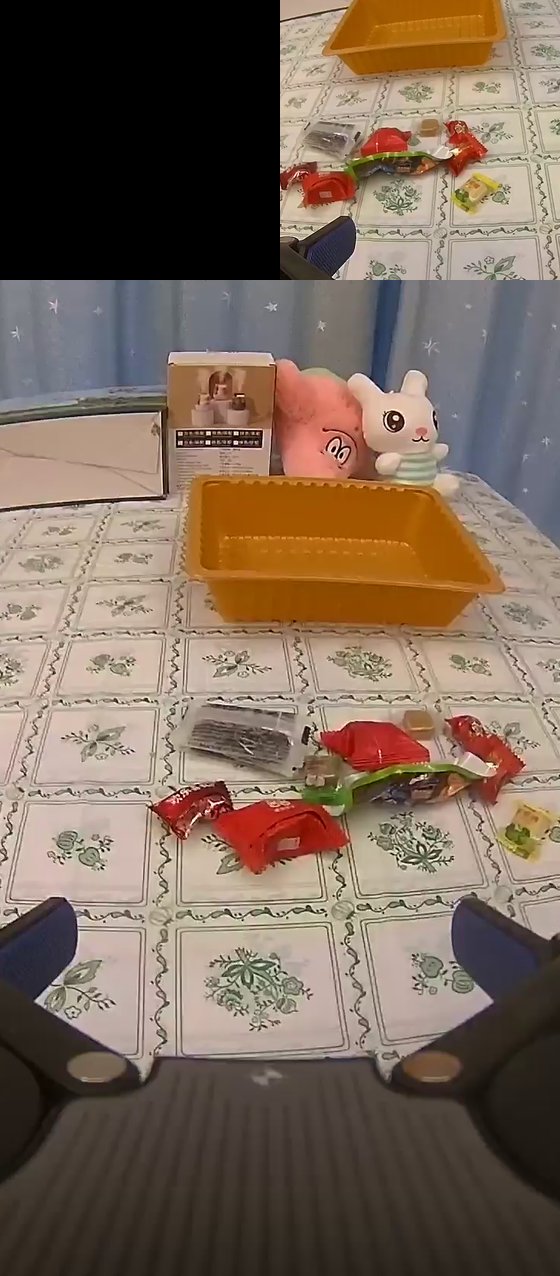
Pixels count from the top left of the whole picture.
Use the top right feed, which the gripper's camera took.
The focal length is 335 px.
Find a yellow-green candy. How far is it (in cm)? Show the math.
Location: (474, 190)
Edges: (458, 207), (489, 177)
Span in pixels = sqrt((489 - 458)^2 + (207 - 177)^2) = 43 px
True span ≈ 4.5 cm
Distance = focal length * true span / span in pixels = 335 * 4.5 / 43 = 35.1 cm
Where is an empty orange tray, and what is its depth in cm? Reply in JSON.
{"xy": [417, 54], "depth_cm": 46.6}
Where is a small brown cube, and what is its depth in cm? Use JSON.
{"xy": [428, 128], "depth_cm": 40.0}
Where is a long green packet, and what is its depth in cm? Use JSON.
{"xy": [395, 164], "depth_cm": 34.8}
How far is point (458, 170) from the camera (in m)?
0.36
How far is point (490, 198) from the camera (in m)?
0.34
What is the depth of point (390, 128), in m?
0.37
